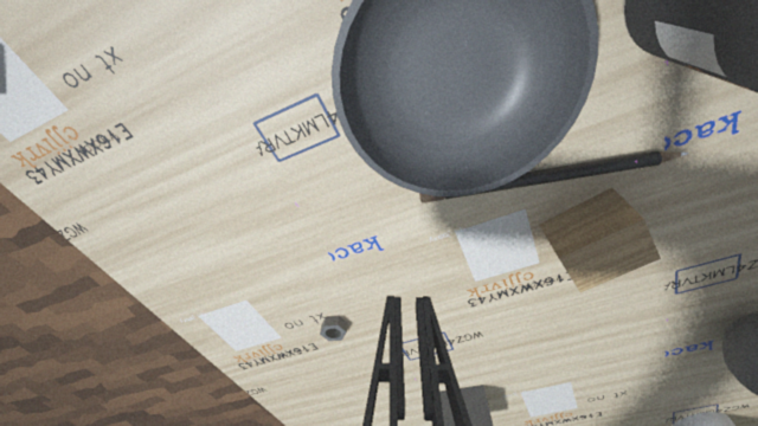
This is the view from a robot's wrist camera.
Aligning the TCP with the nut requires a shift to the left.
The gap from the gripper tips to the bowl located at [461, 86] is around 9.3 centimetres.
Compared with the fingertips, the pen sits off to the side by 8.5 centimetres to the right.
